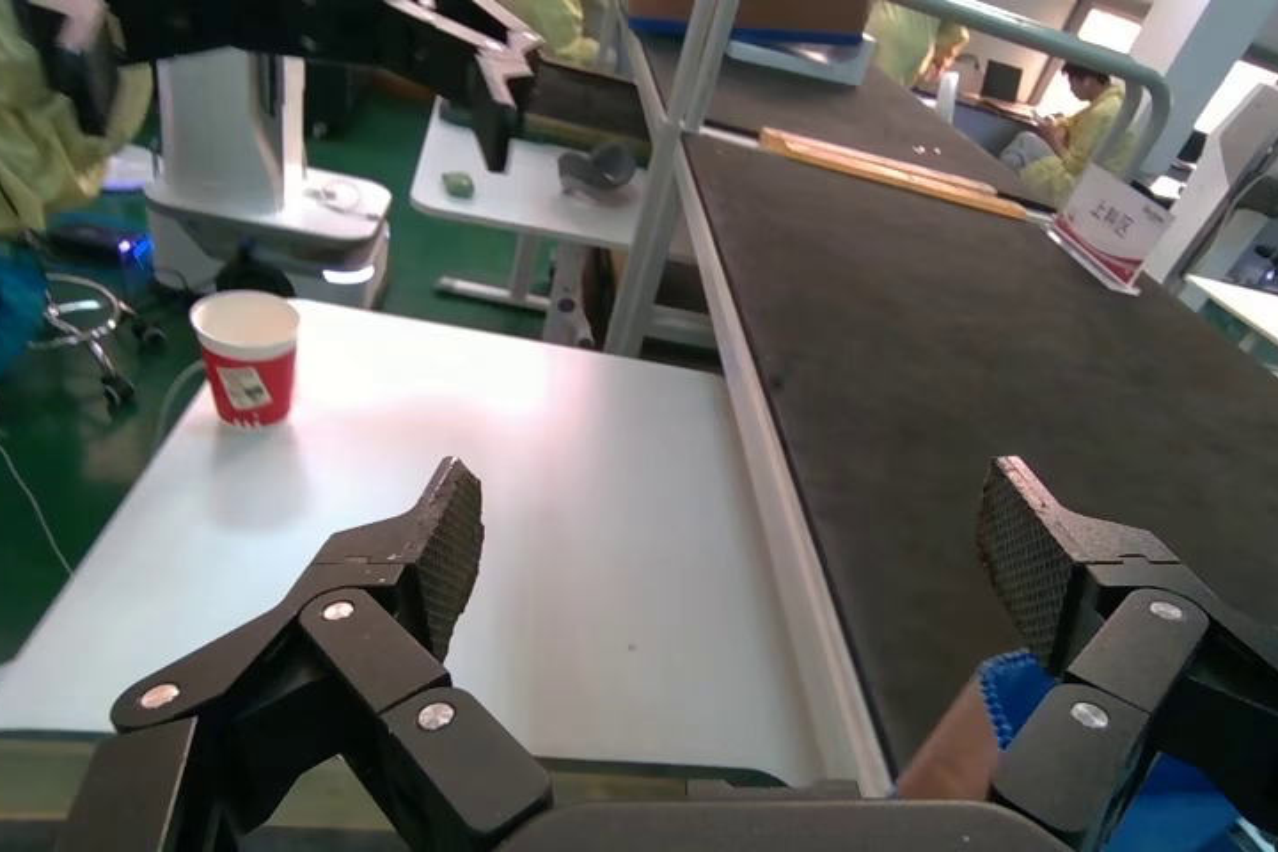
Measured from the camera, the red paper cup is 62.8 centimeters away.
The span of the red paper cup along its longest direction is 11.6 centimeters.
